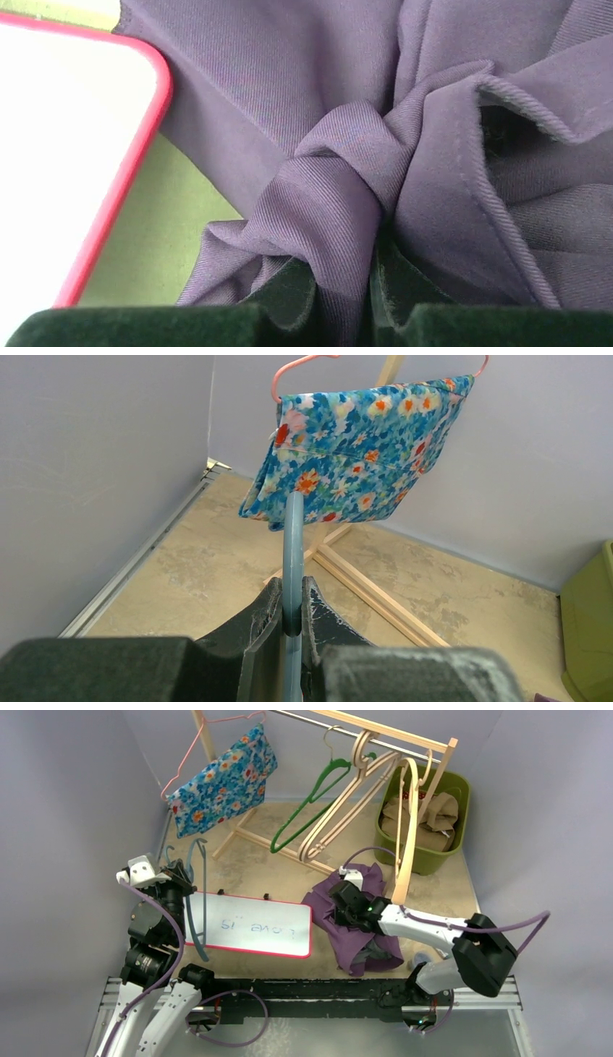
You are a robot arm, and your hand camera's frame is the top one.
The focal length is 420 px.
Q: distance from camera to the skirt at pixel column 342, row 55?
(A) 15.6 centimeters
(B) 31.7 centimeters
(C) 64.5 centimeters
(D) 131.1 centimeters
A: A
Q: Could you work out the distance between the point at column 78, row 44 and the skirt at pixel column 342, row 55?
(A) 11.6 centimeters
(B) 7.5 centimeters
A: A
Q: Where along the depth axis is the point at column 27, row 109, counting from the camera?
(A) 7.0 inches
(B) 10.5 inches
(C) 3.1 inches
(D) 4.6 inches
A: A
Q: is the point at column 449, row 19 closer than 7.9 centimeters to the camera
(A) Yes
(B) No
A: B
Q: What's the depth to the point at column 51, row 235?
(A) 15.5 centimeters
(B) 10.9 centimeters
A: A
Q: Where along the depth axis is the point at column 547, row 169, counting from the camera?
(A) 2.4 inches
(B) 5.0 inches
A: B
